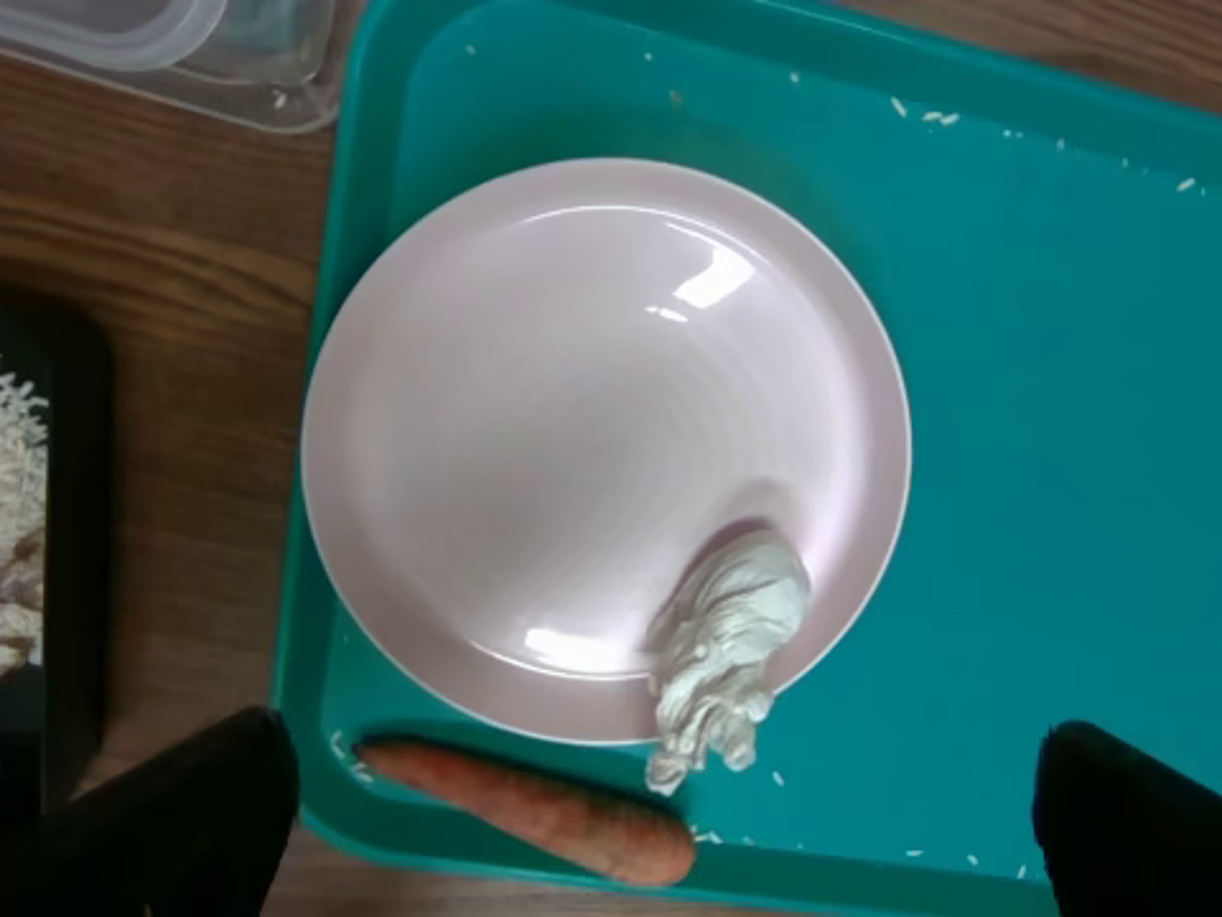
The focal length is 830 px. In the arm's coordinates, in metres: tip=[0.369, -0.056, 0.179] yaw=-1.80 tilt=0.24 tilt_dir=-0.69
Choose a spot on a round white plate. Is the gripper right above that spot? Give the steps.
Round white plate: pixel (607, 390)
Where the gripper would land: (607, 431)
Offset right in the image ≈ 0.000 m
Offset up in the image ≈ 0.013 m
Image right, in the arm's axes = (cos(yaw), sin(yaw)) = (cos(-1.80), sin(-1.80)) = (-0.227, -0.974)
Image up, in the arm's axes = (-sin(yaw), cos(yaw)) = (0.974, -0.227)
Move = offset right * image right + offset up * image up = 0.000 * (-0.227, -0.974) + 0.013 * (0.974, -0.227) = (0.013, -0.003) m
New position = tip + move = (0.369, -0.056) + (0.013, -0.003) = (0.382, -0.059) m
Length of the move = sqrt(0.013^2 + (-0.003)^2) = 0.013 m
Lined up (within 0.02 m)? 0.013 < 0.02, so yes
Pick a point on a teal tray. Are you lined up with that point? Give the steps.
Teal tray: pixel (1172, 291)
Where the gripper would land: (607, 431)
Offset right in the image ≈ 0.192 m
Offset up in the image ≈ 0.046 m
Image right, in the arm's axes = (cos(yaw), sin(yaw)) = (cos(-1.80), sin(-1.80)) = (-0.227, -0.974)
Image up, in the arm's axes = (-sin(yaw), cos(yaw)) = (0.974, -0.227)
Move = offset right * image right + offset up * image up = 0.192 * (-0.227, -0.974) + 0.046 * (0.974, -0.227) = (0.001, -0.197) m
New position = tip + move = (0.369, -0.056) + (0.001, -0.197) = (0.370, -0.253) m
Length of the move = sqrt(0.001^2 + (-0.197)^2) = 0.197 m
Lined up (within 0.02 m)? 0.197 >= 0.02, so no
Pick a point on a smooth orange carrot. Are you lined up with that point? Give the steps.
Smooth orange carrot: pixel (625, 839)
Where the gripper would land: (607, 431)
Offset right in the image ≈ 0.005 m
Offset up in the image ≈ -0.143 m
Image right, in the arm's axes = (cos(yaw), sin(yaw)) = (cos(-1.80), sin(-1.80)) = (-0.227, -0.974)
Image up, in the arm's axes = (-sin(yaw), cos(yaw)) = (0.974, -0.227)
Move = offset right * image right + offset up * image up = 0.005 * (-0.227, -0.974) + (-0.143) * (0.974, -0.227) = (-0.140, 0.028) m
New position = tip + move = (0.369, -0.056) + (-0.140, 0.028) = (0.229, -0.028) m
Length of the move = sqrt((-0.140)^2 + 0.028^2) = 0.143 m
Lined up (within 0.02 m)? 0.143 >= 0.02, so no
